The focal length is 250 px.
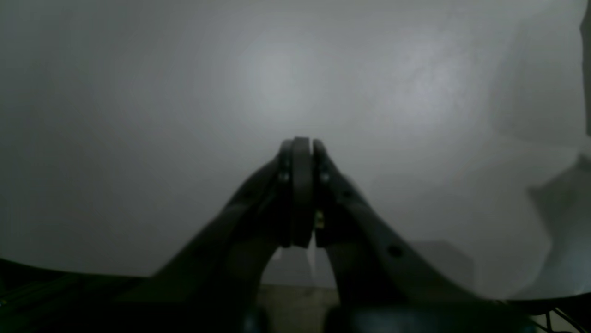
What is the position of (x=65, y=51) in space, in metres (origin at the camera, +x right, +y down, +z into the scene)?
(-0.183, -0.092, 0.192)

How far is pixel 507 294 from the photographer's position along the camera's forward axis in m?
0.131

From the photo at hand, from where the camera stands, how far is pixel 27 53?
0.657 ft

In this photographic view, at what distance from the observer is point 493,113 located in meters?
0.132

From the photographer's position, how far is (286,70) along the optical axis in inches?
6.12

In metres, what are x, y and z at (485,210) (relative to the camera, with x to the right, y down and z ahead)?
(0.099, 0.022, 0.133)

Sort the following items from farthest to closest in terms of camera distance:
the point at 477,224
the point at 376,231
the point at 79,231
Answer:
1. the point at 79,231
2. the point at 477,224
3. the point at 376,231

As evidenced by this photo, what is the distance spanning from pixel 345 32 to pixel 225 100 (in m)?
0.085

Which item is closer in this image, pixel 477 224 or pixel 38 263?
pixel 477 224

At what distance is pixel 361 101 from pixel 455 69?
2.03 inches

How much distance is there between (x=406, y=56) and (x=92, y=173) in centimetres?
23.3

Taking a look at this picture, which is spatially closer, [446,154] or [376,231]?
[376,231]

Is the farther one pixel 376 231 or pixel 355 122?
pixel 355 122

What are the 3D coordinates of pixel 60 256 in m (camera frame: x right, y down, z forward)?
(-0.193, 0.070, 0.199)

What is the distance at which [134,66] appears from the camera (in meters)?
0.179

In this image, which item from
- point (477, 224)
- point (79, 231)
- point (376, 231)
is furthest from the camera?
point (79, 231)

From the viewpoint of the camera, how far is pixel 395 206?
5.64 inches

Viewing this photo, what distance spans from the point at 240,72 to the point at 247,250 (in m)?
0.125

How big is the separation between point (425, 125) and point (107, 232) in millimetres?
232

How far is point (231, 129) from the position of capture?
164 millimetres

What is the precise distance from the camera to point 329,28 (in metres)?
0.149

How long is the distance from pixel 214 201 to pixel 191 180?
0.022 metres

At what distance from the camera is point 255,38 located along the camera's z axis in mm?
159
